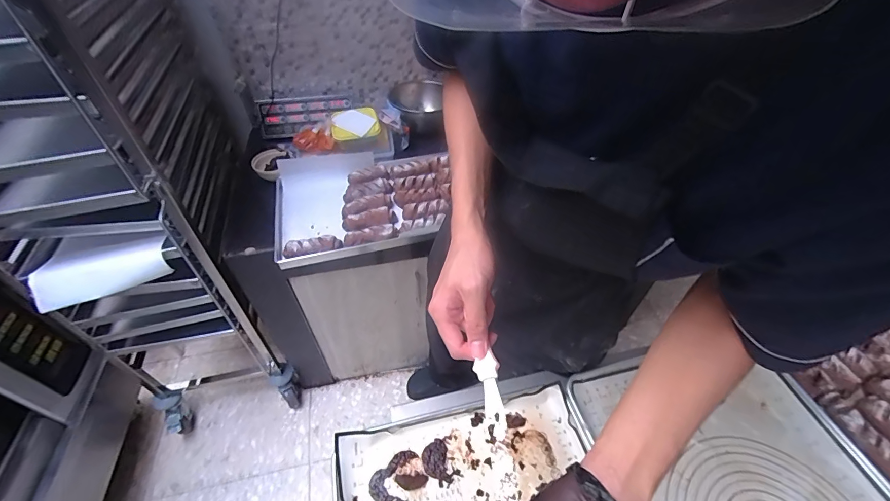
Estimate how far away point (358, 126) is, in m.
1.070
